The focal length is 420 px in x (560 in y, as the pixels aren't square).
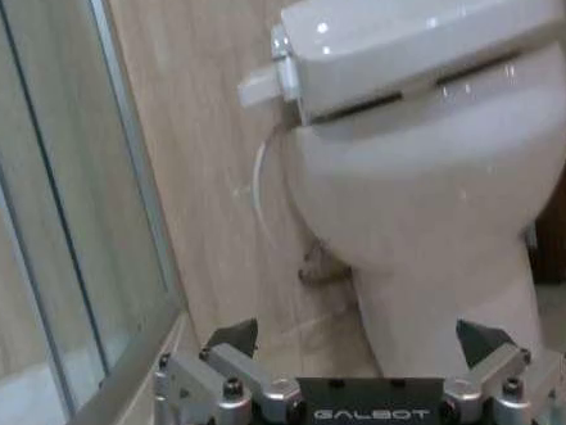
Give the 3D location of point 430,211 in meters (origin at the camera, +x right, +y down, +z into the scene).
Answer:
(0.178, -0.001, 0.487)

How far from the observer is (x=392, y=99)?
476 millimetres

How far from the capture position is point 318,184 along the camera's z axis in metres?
0.629

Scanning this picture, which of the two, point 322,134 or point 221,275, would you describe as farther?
point 221,275

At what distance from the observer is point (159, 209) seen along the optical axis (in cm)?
115.7

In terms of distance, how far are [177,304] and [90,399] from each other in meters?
0.427

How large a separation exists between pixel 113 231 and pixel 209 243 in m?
0.246

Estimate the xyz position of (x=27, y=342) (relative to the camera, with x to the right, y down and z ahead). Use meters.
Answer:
(-0.667, 0.255, 1.193)

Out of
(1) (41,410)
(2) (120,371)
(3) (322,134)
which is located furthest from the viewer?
(1) (41,410)

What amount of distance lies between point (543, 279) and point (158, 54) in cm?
104.3

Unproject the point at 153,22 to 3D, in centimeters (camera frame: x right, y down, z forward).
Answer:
(-33.2, -36.9, 111.0)

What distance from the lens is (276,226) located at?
1.171 metres

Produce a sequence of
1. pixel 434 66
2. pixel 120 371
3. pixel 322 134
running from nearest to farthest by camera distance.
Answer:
1. pixel 434 66
2. pixel 322 134
3. pixel 120 371

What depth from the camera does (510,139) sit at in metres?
0.431

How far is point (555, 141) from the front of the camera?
0.448 meters

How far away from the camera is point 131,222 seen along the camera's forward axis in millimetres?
1157

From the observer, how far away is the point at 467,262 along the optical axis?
1.763ft

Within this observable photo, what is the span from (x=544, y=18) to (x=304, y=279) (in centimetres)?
85.4

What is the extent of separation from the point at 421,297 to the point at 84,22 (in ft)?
3.214

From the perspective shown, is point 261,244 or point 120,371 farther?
point 261,244

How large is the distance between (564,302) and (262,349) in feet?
2.471

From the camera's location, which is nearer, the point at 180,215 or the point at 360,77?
the point at 360,77

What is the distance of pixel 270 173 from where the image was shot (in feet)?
3.777
